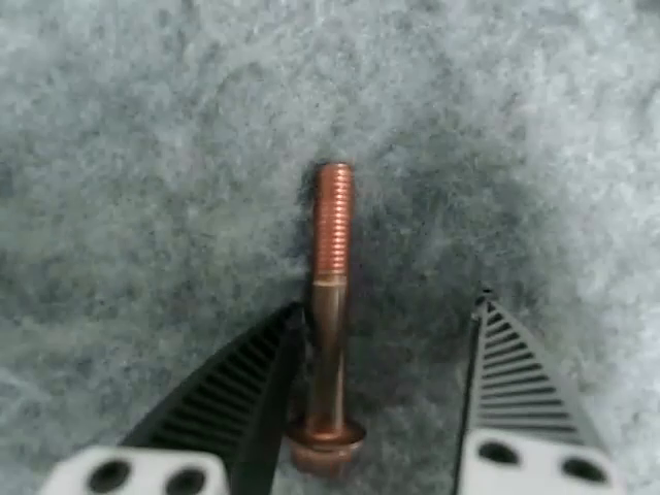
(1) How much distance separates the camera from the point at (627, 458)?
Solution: ~13.8 cm.
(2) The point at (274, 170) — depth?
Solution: ~12.3 cm.
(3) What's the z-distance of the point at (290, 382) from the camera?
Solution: ~11.6 cm.
